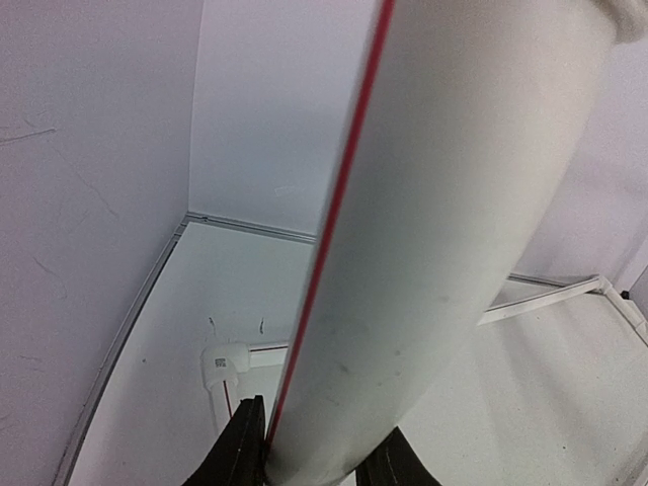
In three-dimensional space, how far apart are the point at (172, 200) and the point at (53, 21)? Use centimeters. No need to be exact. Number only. 36
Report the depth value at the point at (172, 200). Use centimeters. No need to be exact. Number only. 50
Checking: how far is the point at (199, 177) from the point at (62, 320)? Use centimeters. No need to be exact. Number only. 37
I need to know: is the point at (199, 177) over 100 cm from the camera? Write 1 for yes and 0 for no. 0
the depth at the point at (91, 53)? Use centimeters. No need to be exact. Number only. 21
